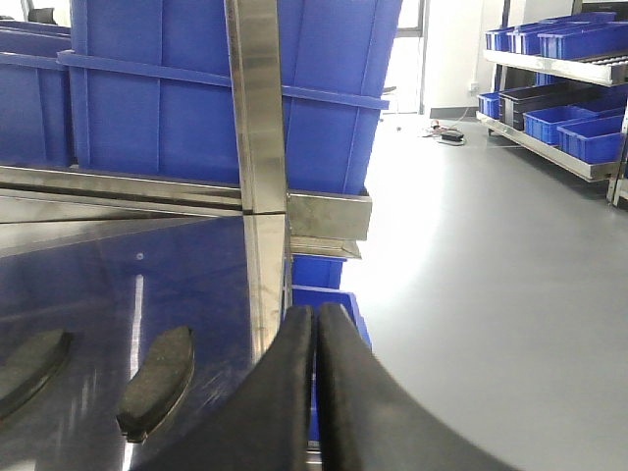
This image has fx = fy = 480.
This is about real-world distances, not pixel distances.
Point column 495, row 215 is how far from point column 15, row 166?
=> 2.8m
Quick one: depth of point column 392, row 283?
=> 2.4m
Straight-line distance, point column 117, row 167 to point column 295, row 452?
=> 0.7m
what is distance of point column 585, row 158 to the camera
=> 3.2m
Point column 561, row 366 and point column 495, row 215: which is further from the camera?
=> Point column 495, row 215
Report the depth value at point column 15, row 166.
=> 0.7m
